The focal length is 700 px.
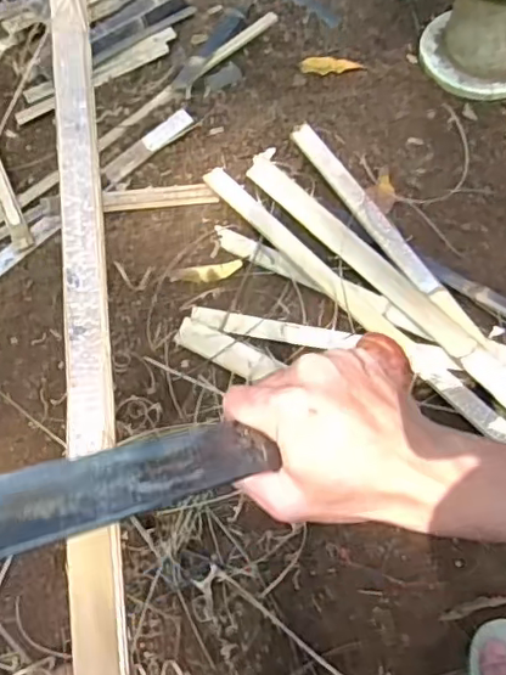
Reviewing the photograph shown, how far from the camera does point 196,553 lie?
0.81 metres

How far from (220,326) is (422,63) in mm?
610

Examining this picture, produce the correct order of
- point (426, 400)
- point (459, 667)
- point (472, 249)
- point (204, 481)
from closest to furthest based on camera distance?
point (204, 481)
point (459, 667)
point (426, 400)
point (472, 249)

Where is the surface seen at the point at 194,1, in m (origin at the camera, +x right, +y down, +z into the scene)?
(-0.100, -0.559, 1.162)

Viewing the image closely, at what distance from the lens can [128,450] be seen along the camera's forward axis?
0.35 meters

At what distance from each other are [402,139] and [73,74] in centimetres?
79.5

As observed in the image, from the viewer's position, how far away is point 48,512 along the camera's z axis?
0.32 meters

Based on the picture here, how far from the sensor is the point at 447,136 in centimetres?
110.1

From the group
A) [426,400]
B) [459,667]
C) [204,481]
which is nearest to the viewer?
[204,481]

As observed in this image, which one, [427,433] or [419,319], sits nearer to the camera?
[427,433]

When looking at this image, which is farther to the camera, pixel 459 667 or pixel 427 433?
pixel 459 667

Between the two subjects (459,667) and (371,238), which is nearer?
(459,667)

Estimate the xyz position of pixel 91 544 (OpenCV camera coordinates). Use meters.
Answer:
(-0.078, 0.099, 0.335)

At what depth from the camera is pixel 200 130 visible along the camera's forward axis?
104.4 centimetres

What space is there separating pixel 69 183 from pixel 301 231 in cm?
60.6

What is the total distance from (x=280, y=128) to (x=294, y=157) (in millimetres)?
56

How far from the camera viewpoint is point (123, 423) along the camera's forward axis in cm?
89.5

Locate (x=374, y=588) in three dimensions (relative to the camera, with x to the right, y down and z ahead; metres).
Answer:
(0.135, 0.281, 0.801)

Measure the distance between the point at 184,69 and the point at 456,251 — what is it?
484 millimetres

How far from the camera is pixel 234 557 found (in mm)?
809

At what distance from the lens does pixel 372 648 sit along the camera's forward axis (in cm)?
77.0

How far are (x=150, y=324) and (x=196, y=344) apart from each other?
0.07m

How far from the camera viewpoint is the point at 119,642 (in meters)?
0.32
